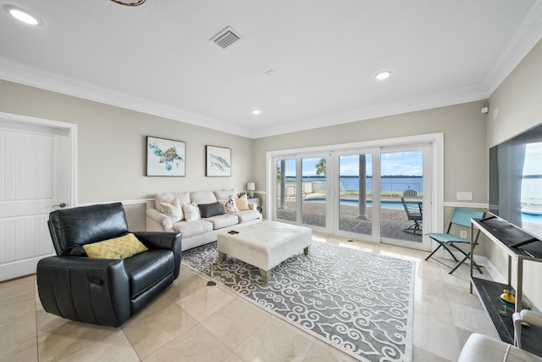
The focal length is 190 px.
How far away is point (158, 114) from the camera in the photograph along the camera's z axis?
3812mm

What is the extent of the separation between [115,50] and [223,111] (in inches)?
83.5

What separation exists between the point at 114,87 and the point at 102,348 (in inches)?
135

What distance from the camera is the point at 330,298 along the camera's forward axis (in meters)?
2.09

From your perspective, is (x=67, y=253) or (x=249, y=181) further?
(x=249, y=181)

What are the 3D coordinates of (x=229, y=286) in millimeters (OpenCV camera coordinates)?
(-517, 1296, 2354)

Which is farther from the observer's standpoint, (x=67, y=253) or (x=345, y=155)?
(x=345, y=155)

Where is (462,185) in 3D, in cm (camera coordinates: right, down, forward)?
(306, 7, 304)

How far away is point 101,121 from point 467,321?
17.5 feet

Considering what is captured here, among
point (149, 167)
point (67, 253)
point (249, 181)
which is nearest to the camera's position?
point (67, 253)

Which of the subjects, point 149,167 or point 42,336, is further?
point 149,167

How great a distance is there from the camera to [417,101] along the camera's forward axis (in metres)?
3.30

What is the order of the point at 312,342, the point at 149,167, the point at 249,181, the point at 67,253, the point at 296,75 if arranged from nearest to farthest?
the point at 312,342 → the point at 67,253 → the point at 296,75 → the point at 149,167 → the point at 249,181

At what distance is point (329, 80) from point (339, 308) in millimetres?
2905

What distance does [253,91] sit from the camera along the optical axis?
320 cm

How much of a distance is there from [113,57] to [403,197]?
4.95m

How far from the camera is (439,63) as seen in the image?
235cm

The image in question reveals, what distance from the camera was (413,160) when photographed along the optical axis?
11.6 feet

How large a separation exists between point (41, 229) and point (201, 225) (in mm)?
2176

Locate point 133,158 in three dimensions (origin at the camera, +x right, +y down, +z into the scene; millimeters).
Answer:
(-2545, -407, 3527)

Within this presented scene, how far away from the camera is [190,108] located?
3.96 meters

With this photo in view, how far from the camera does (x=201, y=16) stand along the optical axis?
5.60ft

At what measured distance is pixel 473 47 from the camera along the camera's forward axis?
2080mm
